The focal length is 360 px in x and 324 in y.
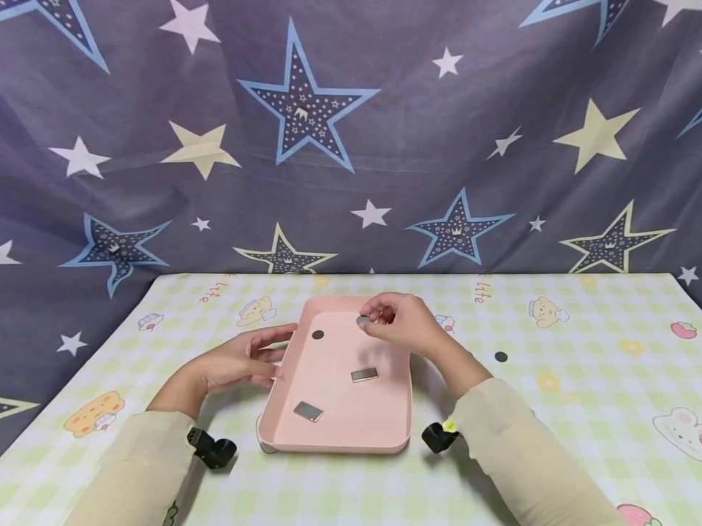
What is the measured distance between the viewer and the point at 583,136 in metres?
0.49

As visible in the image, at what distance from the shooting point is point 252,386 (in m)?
0.54

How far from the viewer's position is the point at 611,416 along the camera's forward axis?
416 millimetres

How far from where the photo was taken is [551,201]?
1.805 ft

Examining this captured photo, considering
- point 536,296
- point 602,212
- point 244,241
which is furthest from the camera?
point 244,241

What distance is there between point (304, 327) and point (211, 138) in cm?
35.6

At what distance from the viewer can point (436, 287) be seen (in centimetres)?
66.2

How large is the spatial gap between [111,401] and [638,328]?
81.0 cm

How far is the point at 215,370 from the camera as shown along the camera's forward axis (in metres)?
0.46

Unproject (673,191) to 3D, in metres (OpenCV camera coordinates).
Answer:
(0.524, -0.130, 0.512)

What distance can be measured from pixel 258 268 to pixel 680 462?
72.7 centimetres

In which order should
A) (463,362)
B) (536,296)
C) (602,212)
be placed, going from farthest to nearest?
(536,296)
(602,212)
(463,362)

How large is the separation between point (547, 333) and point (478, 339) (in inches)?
4.58

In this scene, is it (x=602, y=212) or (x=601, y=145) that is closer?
(x=601, y=145)

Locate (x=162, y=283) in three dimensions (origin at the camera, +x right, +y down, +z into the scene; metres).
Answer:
(-0.370, 0.046, 0.769)

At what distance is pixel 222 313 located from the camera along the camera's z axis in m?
0.68

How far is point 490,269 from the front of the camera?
68.2 centimetres

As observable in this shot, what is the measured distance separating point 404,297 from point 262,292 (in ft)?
1.16

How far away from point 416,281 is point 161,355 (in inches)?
17.73

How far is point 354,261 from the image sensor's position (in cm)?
69.5

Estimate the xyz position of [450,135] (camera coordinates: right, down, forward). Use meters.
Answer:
(0.131, -0.187, 0.456)

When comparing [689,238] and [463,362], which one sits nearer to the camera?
[463,362]

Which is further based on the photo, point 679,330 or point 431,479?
point 679,330
